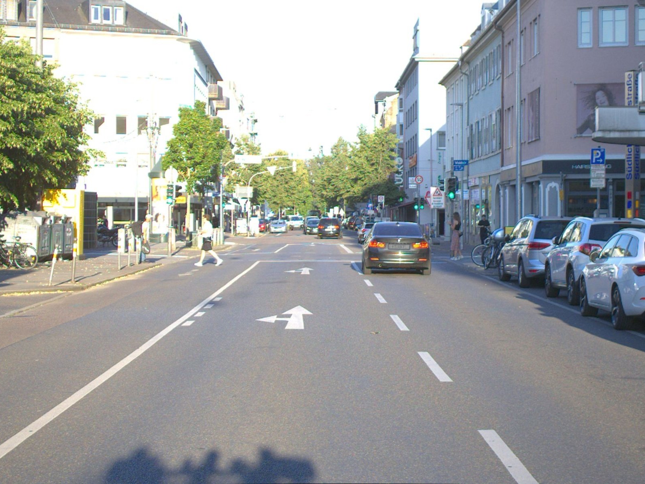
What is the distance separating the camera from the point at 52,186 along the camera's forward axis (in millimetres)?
46800

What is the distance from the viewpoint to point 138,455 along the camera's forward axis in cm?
887

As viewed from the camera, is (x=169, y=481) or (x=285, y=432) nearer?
(x=169, y=481)

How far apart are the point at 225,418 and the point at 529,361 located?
530cm

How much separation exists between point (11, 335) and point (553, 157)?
39811mm

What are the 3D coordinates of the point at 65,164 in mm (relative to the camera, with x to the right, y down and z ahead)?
(-8602, -2586, 46390)

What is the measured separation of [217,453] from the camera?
29.5 feet

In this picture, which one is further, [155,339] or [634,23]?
[634,23]

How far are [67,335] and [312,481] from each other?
1121 cm

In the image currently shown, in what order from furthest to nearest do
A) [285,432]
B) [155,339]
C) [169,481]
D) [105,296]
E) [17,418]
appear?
[105,296] > [155,339] > [17,418] > [285,432] > [169,481]

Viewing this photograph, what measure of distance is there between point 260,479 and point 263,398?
341cm

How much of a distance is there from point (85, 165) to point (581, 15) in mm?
20691

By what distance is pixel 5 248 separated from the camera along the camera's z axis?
3748 centimetres

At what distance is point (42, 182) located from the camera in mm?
47439

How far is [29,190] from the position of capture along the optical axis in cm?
4551

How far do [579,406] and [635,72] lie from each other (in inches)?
1775

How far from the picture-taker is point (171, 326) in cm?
1965

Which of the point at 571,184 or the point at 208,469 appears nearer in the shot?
the point at 208,469

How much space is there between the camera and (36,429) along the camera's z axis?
9.95 metres

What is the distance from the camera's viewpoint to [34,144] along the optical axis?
3987cm

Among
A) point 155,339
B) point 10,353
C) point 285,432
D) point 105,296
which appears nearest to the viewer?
point 285,432

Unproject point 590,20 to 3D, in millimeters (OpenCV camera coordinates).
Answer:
(10726, -8808, 55136)

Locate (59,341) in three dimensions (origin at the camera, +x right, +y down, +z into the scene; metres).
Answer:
(-3.37, 1.26, 17.74)
